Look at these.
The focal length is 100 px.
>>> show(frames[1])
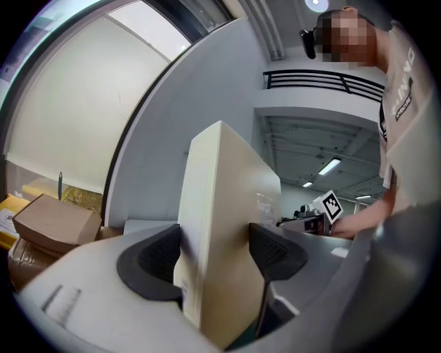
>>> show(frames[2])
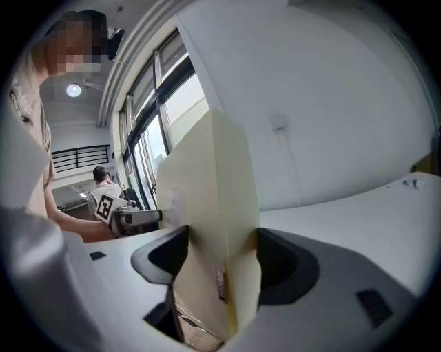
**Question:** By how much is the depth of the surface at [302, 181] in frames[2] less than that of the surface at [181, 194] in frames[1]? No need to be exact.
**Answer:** 0.20 m

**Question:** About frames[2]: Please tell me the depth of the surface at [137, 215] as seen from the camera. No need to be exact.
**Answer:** 0.17 m

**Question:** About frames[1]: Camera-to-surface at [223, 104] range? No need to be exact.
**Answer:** 0.87 m

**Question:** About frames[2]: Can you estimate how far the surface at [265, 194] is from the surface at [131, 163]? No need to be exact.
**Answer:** 2.99 m

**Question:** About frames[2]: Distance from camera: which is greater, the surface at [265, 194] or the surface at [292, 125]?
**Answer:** the surface at [265, 194]

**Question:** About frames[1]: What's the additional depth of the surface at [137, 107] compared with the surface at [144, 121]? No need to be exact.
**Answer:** 0.10 m

